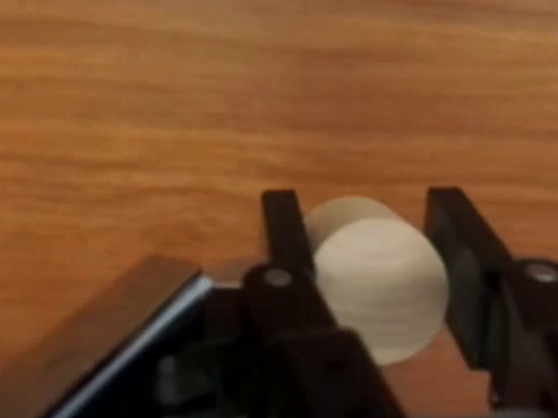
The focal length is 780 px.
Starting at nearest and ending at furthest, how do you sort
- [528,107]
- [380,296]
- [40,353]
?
1. [40,353]
2. [380,296]
3. [528,107]

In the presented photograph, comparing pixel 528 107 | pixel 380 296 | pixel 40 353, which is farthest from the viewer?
pixel 528 107

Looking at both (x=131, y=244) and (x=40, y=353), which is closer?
(x=40, y=353)

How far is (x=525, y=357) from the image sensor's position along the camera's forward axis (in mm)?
114

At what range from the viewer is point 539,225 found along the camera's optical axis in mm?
215

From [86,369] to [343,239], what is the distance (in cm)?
6.5

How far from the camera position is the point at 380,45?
0.21 metres

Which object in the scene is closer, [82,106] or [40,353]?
[40,353]

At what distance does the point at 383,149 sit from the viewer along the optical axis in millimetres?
212

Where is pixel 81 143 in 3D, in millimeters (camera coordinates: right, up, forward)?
(-55, 18, 214)

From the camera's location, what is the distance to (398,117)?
0.21 meters

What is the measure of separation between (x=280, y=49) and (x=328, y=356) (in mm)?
124

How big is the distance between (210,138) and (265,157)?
0.62 inches

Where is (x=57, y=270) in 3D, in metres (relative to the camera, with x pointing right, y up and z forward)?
(-0.063, -0.017, 0.221)

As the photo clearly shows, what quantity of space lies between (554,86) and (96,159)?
125mm

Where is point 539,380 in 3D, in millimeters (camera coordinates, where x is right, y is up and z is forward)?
(34, -23, 108)

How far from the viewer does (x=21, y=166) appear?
21.6 centimetres

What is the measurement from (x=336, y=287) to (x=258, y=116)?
0.242 feet

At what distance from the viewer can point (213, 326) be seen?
12.3 cm

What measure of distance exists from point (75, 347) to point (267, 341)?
2.6 centimetres

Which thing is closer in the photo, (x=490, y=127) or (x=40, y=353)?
(x=40, y=353)

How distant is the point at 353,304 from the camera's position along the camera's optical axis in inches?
6.00

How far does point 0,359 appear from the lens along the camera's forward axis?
0.743ft
